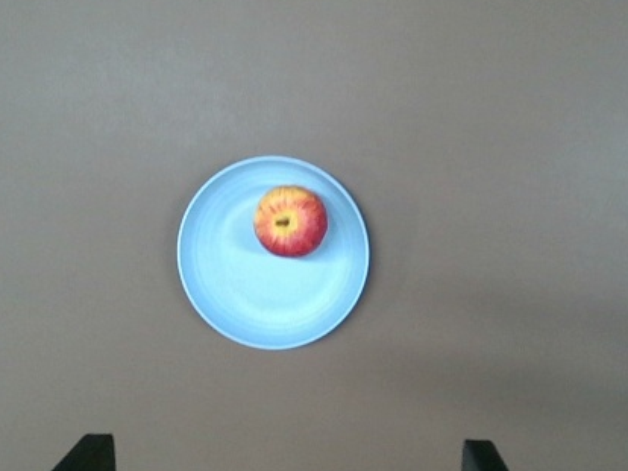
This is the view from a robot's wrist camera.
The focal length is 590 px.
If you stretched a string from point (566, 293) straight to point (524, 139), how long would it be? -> Approx. 16.9 centimetres.
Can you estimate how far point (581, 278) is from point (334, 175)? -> Approx. 28.2 centimetres.
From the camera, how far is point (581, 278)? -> Approx. 61.1 centimetres.
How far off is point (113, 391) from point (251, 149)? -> Approx. 31.0 centimetres.
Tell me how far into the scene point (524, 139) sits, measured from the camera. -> Approx. 60.4 centimetres.
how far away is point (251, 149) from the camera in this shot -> Approx. 62.5 centimetres.
